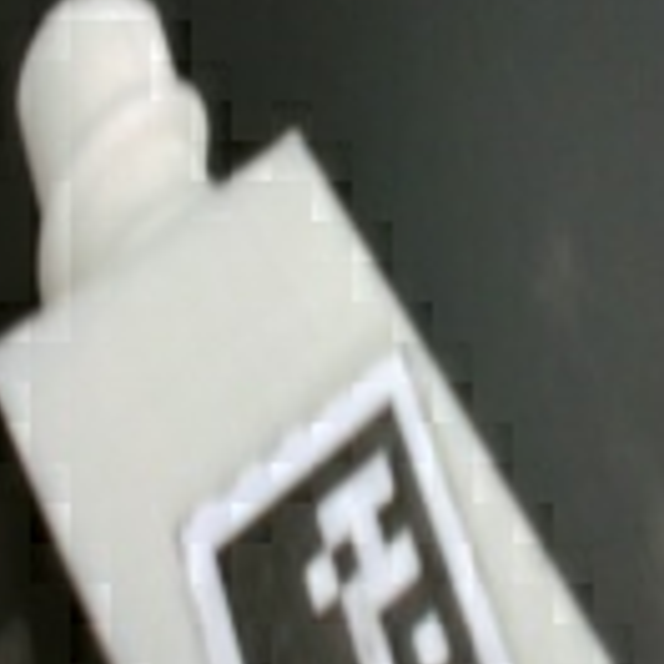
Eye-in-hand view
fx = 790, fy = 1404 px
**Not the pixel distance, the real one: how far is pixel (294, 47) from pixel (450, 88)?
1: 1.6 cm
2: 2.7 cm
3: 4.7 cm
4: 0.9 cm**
2

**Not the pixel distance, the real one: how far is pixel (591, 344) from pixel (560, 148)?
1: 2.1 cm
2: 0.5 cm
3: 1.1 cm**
1

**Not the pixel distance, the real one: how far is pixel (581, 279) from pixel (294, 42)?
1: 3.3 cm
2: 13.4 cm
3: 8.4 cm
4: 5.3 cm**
4

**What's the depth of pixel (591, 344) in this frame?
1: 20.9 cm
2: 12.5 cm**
2

